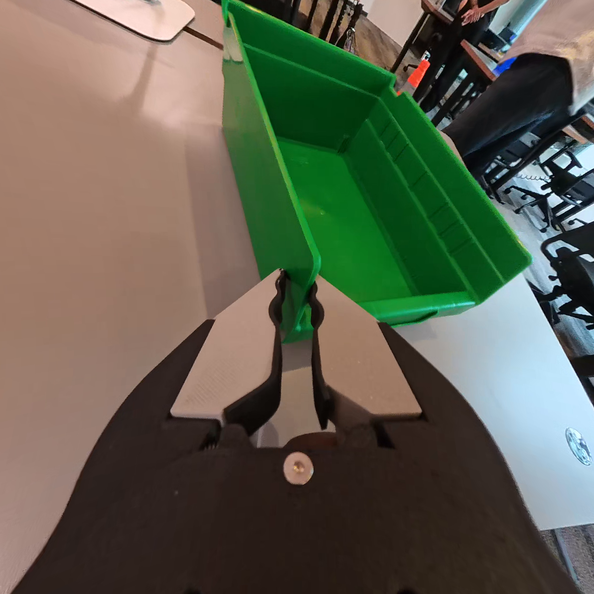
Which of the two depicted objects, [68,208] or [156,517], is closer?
[156,517]

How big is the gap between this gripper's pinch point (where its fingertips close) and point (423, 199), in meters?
0.213

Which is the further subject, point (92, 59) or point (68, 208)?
point (92, 59)

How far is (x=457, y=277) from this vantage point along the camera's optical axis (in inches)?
9.80

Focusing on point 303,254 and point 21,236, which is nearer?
point 303,254

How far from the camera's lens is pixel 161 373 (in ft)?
0.241

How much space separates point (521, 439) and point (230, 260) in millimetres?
331

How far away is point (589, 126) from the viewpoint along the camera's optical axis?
7.193 ft

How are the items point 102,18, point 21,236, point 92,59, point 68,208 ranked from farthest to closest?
point 102,18, point 92,59, point 68,208, point 21,236

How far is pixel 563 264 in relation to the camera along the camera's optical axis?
1489 mm

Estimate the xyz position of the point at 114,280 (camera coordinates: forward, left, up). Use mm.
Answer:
(171, 126, 11)

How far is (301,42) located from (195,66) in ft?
0.561

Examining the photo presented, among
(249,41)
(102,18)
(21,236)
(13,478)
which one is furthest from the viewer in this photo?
(102,18)

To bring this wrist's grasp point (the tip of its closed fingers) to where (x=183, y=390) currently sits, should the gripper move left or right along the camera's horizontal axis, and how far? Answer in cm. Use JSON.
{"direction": "left", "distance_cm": 3.1}

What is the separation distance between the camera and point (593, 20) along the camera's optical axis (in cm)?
76.8

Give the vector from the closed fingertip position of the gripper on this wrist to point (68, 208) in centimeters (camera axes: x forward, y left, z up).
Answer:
(2.9, 16.7, 5.0)

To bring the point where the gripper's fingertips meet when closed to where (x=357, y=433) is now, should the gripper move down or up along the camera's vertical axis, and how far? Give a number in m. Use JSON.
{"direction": "down", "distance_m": 0.047}

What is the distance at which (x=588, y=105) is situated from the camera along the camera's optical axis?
6.145 ft

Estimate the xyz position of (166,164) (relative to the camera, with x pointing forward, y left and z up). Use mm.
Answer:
(237, 124, 126)

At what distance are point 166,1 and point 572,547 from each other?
2.250 m

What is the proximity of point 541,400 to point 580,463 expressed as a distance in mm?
64

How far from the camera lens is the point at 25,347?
0.450 ft

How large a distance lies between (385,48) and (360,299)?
6.128 meters

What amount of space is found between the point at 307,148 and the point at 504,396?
382mm

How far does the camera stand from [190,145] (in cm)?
26.2

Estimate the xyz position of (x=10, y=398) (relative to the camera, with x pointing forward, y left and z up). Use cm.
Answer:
(12.6, 14.5, -5.1)

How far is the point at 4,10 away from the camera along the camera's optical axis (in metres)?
0.248
